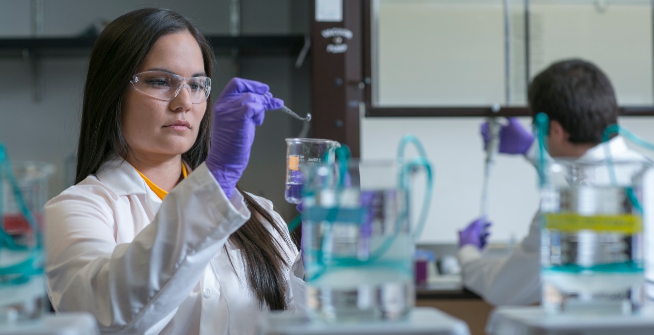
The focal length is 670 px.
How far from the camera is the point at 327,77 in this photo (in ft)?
9.21

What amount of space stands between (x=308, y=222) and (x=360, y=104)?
2.25m

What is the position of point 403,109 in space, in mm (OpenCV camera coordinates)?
(346, -261, 3016)

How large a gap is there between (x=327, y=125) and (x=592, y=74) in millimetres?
1096

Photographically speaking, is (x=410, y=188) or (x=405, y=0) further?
(x=405, y=0)

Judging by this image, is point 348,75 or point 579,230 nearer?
point 579,230

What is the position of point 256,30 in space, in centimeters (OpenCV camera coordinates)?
(-38, -74, 358)

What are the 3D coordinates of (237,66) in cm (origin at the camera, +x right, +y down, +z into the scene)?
(-47, -53, 353)

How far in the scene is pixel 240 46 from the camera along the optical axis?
3.19 meters

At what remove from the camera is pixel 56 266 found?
3.75 feet

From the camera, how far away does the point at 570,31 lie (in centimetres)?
316

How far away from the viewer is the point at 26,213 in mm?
675

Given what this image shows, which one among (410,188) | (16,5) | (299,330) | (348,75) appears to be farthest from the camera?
(16,5)

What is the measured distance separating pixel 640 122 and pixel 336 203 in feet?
9.93

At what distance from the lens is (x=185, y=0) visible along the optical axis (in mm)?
3484

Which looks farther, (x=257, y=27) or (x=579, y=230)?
(x=257, y=27)

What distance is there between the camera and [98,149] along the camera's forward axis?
58.4 inches

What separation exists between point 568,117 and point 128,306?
1.53 meters

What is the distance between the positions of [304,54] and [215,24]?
69 cm

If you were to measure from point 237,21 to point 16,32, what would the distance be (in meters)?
1.17

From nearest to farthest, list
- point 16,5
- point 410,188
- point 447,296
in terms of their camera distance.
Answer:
point 410,188, point 447,296, point 16,5

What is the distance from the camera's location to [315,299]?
2.26 ft

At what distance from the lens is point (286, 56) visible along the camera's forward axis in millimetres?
3551
